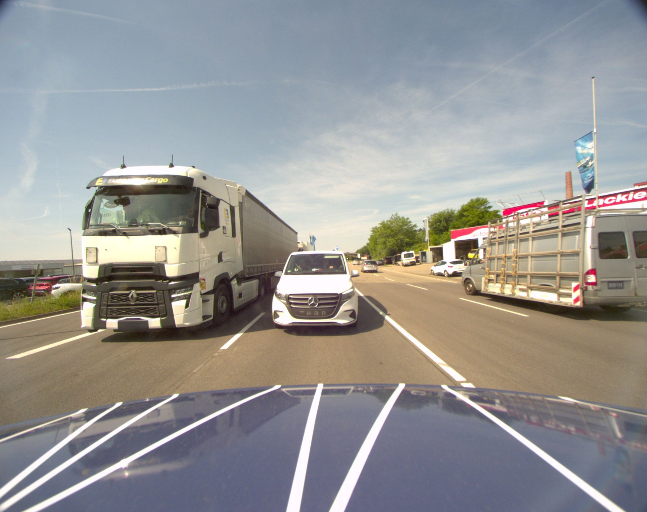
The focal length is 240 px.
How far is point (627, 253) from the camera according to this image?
4.89m

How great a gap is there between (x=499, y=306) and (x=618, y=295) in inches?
134

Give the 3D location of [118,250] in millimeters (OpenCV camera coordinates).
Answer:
(-3982, -103, 4617)

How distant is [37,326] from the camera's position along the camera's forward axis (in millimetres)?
6990

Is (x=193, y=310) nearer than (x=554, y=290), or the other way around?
(x=193, y=310)

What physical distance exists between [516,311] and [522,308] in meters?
0.75

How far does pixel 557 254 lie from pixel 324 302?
634cm

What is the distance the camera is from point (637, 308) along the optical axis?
4.69 metres

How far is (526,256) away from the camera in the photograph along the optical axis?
742 cm

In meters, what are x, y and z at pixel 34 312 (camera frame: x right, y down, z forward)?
(-9.51, 1.85, 7.73)

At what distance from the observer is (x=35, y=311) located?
7807mm

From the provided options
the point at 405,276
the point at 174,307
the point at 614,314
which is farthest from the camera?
the point at 405,276

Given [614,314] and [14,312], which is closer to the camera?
[614,314]

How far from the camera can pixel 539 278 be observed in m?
6.76

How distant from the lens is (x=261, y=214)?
9.85 m

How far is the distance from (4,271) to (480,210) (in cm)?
7341

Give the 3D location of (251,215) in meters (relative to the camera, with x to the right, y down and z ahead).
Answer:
(-2.54, -1.42, 8.43)

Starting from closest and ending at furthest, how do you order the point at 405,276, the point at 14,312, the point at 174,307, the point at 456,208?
the point at 174,307 < the point at 14,312 < the point at 405,276 < the point at 456,208

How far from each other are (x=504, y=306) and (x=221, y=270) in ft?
29.7

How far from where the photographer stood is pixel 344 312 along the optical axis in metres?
4.96

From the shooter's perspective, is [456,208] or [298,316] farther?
[456,208]

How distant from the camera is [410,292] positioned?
12.3m

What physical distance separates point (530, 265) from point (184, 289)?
8.99m
